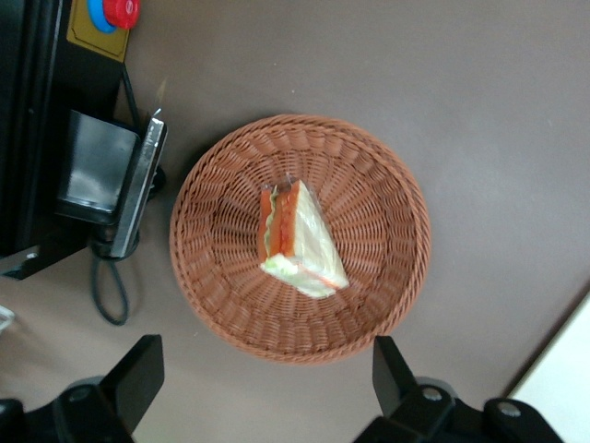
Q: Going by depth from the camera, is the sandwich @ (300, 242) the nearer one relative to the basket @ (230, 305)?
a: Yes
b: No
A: a
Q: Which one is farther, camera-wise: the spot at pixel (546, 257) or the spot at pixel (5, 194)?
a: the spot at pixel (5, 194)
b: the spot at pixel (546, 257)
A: b
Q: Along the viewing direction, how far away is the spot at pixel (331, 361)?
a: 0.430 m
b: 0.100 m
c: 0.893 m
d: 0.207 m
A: a
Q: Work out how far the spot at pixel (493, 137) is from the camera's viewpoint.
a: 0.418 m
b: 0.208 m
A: a
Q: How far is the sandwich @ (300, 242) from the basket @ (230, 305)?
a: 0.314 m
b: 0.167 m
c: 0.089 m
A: b
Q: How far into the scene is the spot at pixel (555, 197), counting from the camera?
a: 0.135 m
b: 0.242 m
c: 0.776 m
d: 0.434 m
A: d
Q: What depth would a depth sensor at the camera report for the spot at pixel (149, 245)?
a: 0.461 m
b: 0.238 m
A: a
